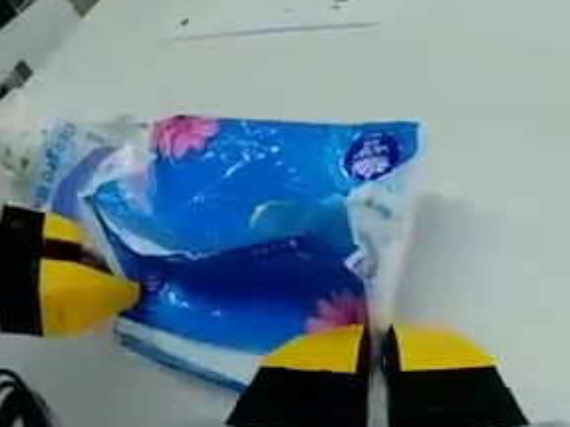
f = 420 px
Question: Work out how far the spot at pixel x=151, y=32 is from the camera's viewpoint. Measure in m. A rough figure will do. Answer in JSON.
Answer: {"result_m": 0.45}

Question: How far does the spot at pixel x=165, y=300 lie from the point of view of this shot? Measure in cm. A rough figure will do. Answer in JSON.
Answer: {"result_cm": 18}

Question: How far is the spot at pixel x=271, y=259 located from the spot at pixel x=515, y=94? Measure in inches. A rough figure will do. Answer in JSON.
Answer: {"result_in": 5}

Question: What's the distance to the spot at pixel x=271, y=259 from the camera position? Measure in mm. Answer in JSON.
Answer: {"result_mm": 148}

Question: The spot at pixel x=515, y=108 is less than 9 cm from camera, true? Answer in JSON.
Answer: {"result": false}

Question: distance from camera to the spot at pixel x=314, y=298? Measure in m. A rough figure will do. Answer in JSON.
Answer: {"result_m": 0.15}

